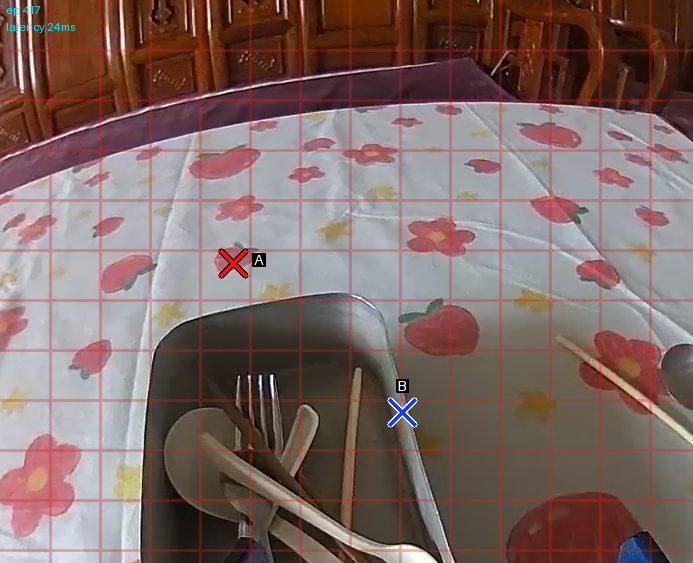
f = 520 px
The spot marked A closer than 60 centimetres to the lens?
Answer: Yes.
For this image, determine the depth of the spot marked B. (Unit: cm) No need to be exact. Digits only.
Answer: 22
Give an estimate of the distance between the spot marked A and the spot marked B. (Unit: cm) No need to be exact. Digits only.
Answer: 23
